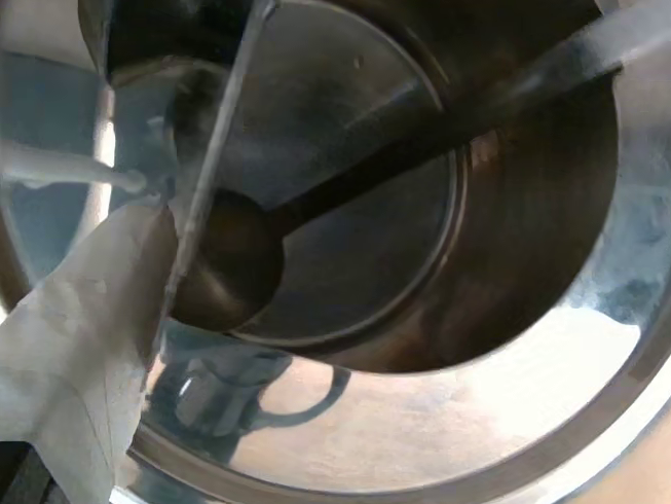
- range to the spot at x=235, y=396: 193 mm
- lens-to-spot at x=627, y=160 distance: 217 mm
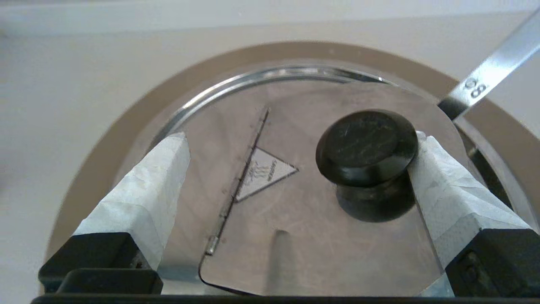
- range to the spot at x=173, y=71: 256 mm
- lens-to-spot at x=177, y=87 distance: 236 mm
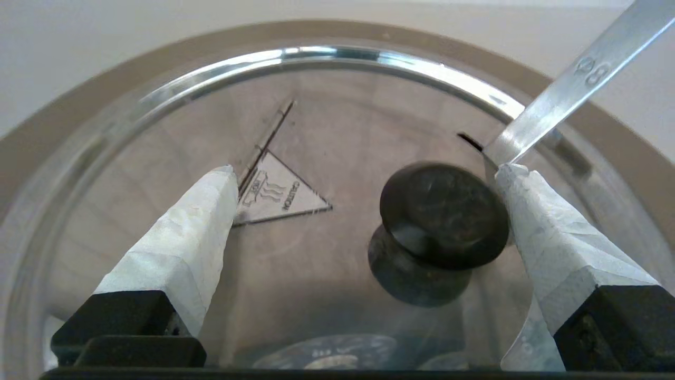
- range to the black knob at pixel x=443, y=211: 118 mm
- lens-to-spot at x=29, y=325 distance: 105 mm
